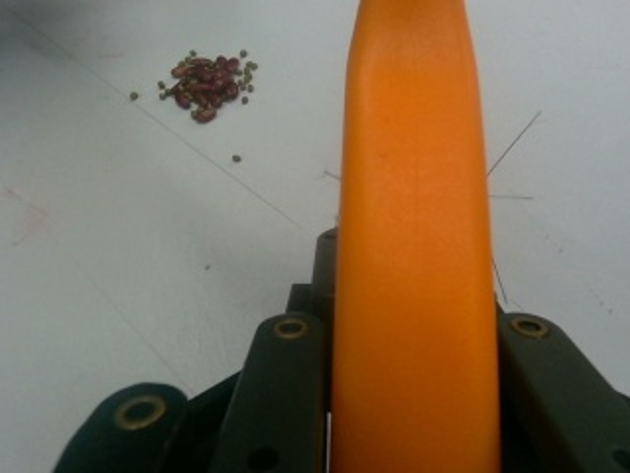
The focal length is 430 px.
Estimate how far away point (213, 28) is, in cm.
31.9
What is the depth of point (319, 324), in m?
0.08
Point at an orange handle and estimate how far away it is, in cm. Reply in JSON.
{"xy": [414, 369], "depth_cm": 6.5}
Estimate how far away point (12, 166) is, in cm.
26.7
